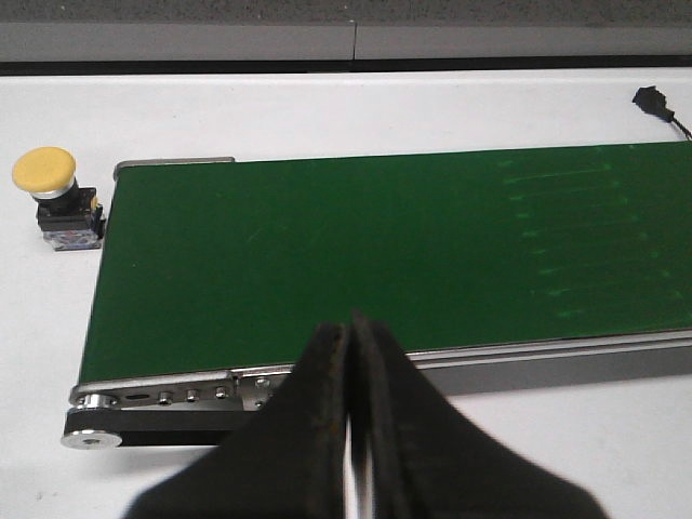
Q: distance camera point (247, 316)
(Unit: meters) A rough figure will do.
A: Point (247, 316) sits about 0.30 m away.
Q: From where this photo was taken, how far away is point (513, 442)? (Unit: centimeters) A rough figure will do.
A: Around 33 cm.
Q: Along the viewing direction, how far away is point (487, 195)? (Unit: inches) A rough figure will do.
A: 14 in, roughly.
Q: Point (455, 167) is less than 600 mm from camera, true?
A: Yep.
